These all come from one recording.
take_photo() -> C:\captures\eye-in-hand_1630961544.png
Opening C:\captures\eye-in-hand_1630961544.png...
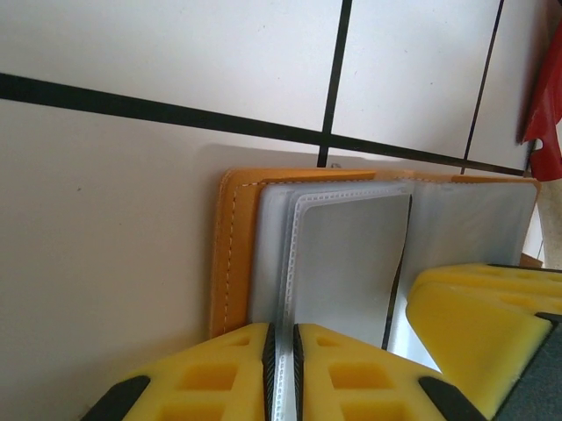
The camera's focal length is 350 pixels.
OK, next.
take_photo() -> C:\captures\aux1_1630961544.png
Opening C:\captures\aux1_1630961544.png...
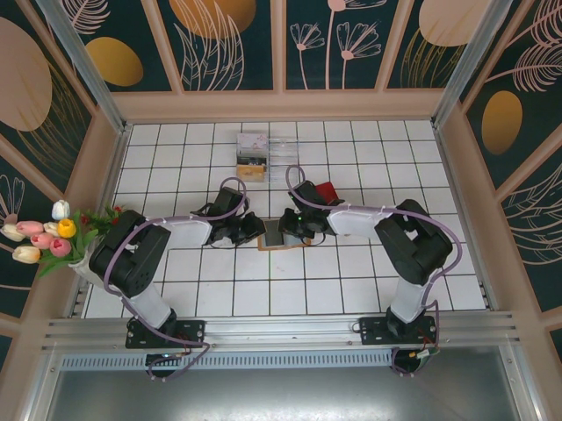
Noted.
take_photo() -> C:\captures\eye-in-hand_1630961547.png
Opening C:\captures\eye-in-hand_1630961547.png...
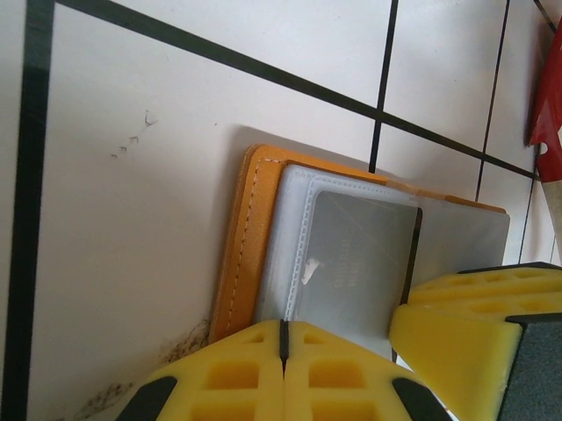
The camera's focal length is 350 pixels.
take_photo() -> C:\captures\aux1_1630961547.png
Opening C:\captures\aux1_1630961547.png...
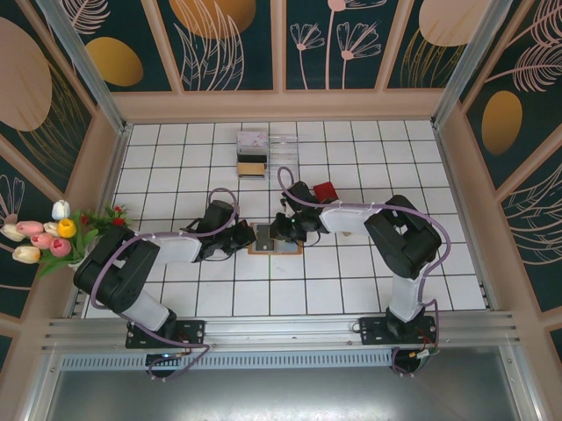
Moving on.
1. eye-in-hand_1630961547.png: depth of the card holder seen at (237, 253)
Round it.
0.09 meters
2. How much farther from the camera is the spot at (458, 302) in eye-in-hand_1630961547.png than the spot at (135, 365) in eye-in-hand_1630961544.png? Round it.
0.04 meters
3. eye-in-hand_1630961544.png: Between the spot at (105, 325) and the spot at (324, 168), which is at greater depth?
the spot at (324, 168)
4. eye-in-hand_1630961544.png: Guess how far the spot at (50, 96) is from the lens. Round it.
0.06 meters
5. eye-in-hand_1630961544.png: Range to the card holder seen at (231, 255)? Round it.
0.08 meters
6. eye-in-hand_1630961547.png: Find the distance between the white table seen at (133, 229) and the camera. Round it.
0.07 meters
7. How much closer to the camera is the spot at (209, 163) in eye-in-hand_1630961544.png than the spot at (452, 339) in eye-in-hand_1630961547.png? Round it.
0.02 meters
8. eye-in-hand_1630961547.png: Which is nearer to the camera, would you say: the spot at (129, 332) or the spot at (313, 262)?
the spot at (129, 332)
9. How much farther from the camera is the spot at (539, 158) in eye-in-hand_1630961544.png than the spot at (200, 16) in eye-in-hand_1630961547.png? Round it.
0.14 meters
